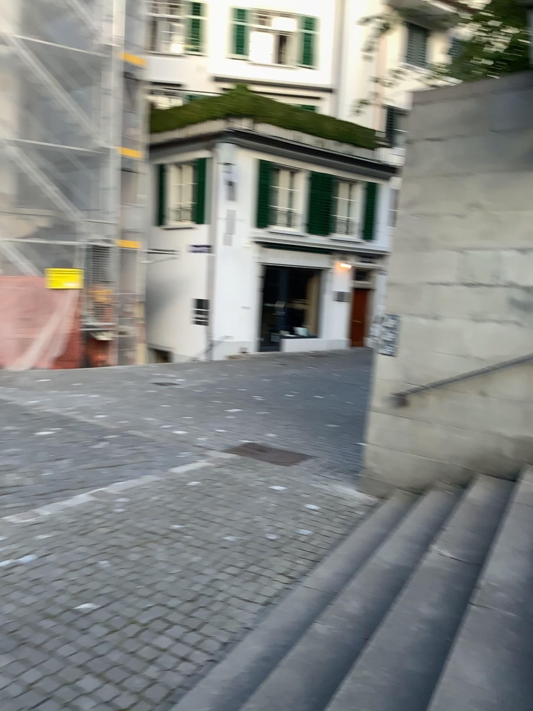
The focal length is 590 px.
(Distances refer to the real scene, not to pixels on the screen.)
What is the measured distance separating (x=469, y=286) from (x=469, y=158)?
101 centimetres

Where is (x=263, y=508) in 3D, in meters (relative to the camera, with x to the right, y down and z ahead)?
(-0.01, 1.29, 4.75)

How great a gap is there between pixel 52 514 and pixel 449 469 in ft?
10.1

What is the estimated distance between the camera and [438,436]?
484 centimetres

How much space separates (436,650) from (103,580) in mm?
2002

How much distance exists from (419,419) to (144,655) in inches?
119

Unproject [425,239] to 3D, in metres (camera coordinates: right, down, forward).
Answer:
(1.34, -0.91, 4.98)

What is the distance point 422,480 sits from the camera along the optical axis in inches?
190

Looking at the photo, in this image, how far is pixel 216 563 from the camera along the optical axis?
3734mm

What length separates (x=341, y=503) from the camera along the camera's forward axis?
4.88 m

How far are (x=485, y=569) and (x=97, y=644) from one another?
1.87 meters

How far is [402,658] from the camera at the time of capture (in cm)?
224

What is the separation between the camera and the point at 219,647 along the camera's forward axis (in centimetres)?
281

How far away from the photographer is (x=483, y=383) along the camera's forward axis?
15.2 ft

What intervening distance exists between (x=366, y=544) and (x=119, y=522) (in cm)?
182

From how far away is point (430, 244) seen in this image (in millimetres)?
4938

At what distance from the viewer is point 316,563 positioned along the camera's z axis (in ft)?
12.0

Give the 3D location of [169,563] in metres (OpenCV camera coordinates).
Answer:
(-0.60, 1.35, 3.71)
